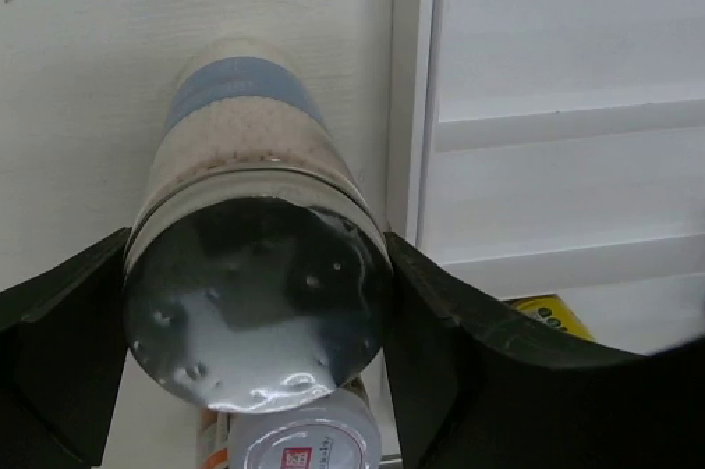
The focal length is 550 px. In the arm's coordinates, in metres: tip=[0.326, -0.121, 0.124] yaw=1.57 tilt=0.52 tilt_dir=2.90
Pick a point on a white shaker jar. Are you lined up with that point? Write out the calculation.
White shaker jar: at (254, 302)
Going straight down, the gripper lands at: (255, 243)
Offset right in the image: about -0.004 m
Offset up in the image: about 0.006 m (measured in the arm's xy plane; from this camera angle, the point appears below the landing spot)
Image right, in the arm's axes = (cos(yaw), sin(yaw)) = (cos(1.57), sin(1.57)) = (0.001, 1.000)
Image up, in the arm's axes = (-sin(yaw), cos(yaw)) = (-1.000, 0.001)
Move = offset right * image right + offset up * image up = -0.004 * (0.001, 1.000) + 0.006 * (-1.000, 0.001) = (-0.006, -0.004) m
Target = tip + move = (0.326, -0.121) + (-0.006, -0.004) = (0.320, -0.125) m
Distance to move = sqrt((-0.006)^2 + (-0.004)^2) = 0.007 m
Lined up (within 0.02 m)? 0.007 < 0.02, so yes
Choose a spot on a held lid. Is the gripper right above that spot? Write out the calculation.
Held lid: at (300, 458)
Going straight down, the gripper lands at: (255, 243)
Offset right in the image: about 0.017 m
Offset up in the image: about -0.107 m
Image right, in the arm's axes = (cos(yaw), sin(yaw)) = (cos(1.57), sin(1.57)) = (0.001, 1.000)
Image up, in the arm's axes = (-sin(yaw), cos(yaw)) = (-1.000, 0.001)
Move = offset right * image right + offset up * image up = 0.017 * (0.001, 1.000) + (-0.107) * (-1.000, 0.001) = (0.107, 0.017) m
Target = tip + move = (0.326, -0.121) + (0.107, 0.017) = (0.433, -0.104) m
Distance to move = sqrt(0.107^2 + 0.017^2) = 0.108 m
Lined up (within 0.02 m)? 0.108 >= 0.02, so no
